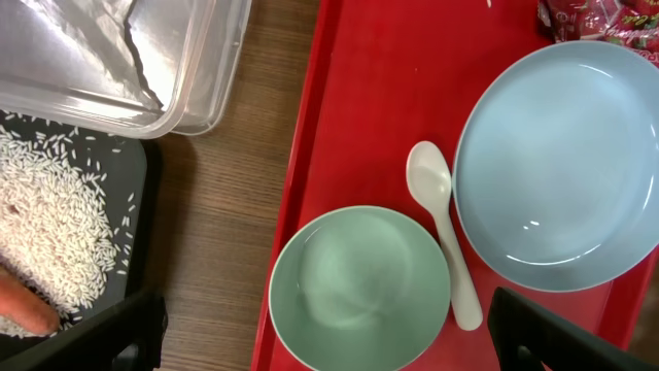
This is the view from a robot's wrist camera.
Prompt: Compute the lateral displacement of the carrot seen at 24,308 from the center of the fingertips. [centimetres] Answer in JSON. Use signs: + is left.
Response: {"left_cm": 21.2}

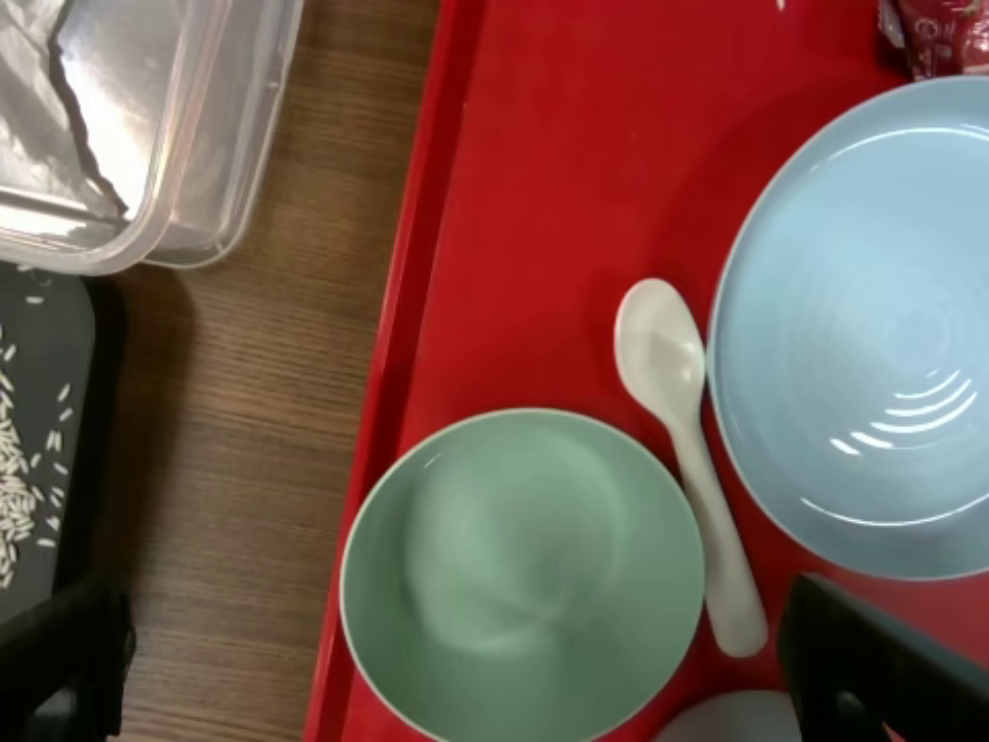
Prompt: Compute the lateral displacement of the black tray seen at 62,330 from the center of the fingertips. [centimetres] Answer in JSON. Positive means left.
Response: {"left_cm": 14.3}

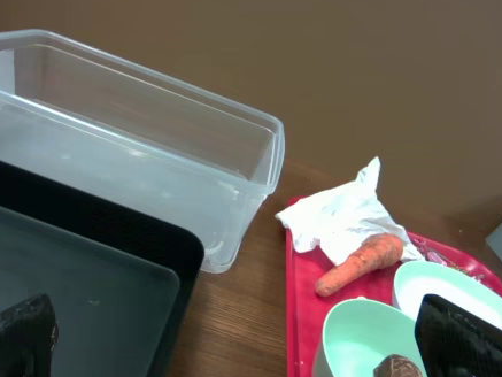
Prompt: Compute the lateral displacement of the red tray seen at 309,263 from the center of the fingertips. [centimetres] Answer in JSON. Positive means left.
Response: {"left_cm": -7.5}

